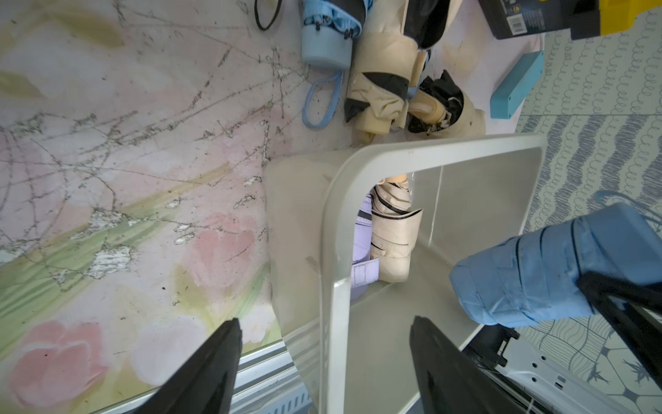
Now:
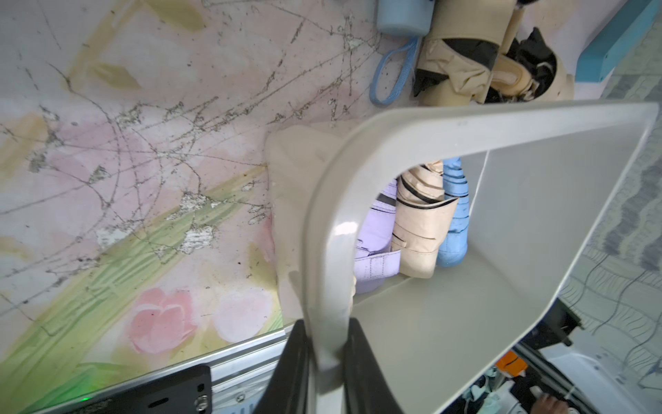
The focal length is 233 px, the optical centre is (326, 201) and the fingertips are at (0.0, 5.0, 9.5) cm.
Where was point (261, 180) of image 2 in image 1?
[188, 197]
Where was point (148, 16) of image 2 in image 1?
[57, 30]
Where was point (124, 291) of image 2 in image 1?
[8, 326]
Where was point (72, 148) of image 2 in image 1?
out of view
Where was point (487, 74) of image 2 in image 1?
[401, 102]
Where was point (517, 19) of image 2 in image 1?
[421, 59]
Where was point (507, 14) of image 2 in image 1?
[413, 55]
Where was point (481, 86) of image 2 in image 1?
[397, 112]
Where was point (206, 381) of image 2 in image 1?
out of view
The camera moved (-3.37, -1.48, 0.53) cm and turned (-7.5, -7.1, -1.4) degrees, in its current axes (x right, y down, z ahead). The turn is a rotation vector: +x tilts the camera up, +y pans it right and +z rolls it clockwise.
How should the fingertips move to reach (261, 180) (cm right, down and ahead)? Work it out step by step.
In image 1: (188, 197)
Lens distortion: small
With the camera's turn undone = (188, 197) rotated by (7.5, 7.1, 1.4) degrees = (224, 165)
Shift in x = 224 − 261 = -37 px
Pixels from centre = 224 − 326 = -102 px
Depth = (focal length × move right − pixels from centre × move ahead) / shift = (233 × (-3.37) − (-102) × 0.53) / (-37) = (-785.21 − (-54.06)) / (-37) = -731.15 / (-37) = 19.8 cm
Right of the camera = (x − centre x) × depth / focal length = (261 − 326) × 19.8 / 233 = -5.5 cm
Down from the camera = (y − centre y) × depth / focal length = (180 − 201) × 19.8 / 233 = -1.8 cm
Offset = (right, down, depth) − fingertips = (-5.5, -1.8, 19.8) − (0.0, 5.0, 9.5) = (-5.5, -6.8, 10.3) cm
Is that point where the fingertips would close? no
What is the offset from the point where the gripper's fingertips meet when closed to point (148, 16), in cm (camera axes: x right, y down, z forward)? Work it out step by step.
In image 1: (57, 30)
Lens distortion: small
With the camera's turn undone = (57, 30) rotated by (7.5, 7.1, 1.4) degrees = (97, -2)
Shift in x = 97 − 148 = -51 px
Pixels from centre = 97 − 326 = -229 px
Depth = (focal length × move right − pixels from centre × move ahead) / shift = (233 × (-3.37) − (-229) × 0.53) / (-51) = (-785.21 − (-121.37)) / (-51) = -663.84 / (-51) = 13.0 cm
Right of the camera ≈ -10.0 cm
Down from the camera ≈ -9.7 cm
Offset = (right, down, depth) − fingertips = (-10.0, -9.7, 13.0) − (0.0, 5.0, 9.5) = (-10.0, -14.7, 3.5) cm
Is that point where the fingertips would close? no
